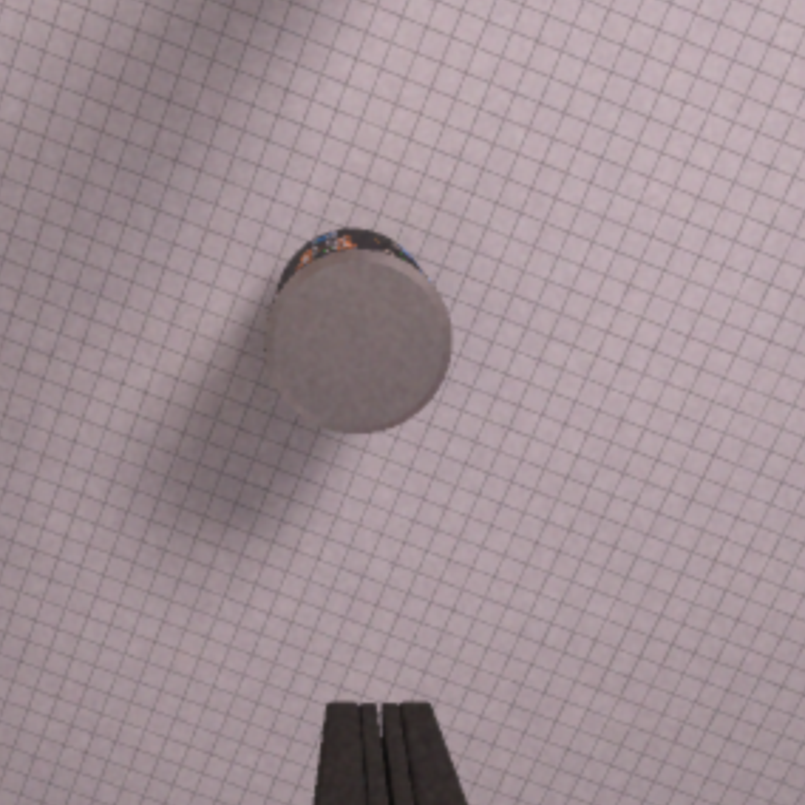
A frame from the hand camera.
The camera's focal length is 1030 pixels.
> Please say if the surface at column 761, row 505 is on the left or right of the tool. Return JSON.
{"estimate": "right"}
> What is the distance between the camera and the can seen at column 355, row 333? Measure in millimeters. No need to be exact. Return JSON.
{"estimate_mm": 400}
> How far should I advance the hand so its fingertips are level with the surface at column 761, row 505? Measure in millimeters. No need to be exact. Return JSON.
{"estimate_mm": 365}
